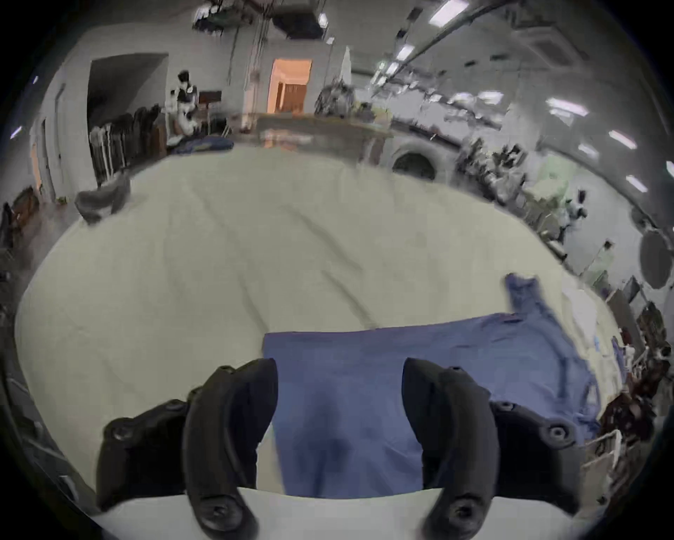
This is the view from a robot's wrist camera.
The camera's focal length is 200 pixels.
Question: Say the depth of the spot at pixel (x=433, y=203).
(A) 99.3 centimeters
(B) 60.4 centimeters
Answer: (B) 60.4 centimeters

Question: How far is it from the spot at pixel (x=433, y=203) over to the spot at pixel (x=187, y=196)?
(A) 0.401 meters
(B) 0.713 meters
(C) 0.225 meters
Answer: (B) 0.713 meters

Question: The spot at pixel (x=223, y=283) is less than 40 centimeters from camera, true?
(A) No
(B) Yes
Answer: (B) Yes

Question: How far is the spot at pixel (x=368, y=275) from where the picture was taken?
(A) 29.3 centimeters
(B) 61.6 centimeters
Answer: (A) 29.3 centimeters

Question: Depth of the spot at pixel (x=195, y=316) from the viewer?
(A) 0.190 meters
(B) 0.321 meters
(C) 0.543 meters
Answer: (A) 0.190 meters

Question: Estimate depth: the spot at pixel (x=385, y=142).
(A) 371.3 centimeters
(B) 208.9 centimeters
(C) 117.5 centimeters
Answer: (C) 117.5 centimeters

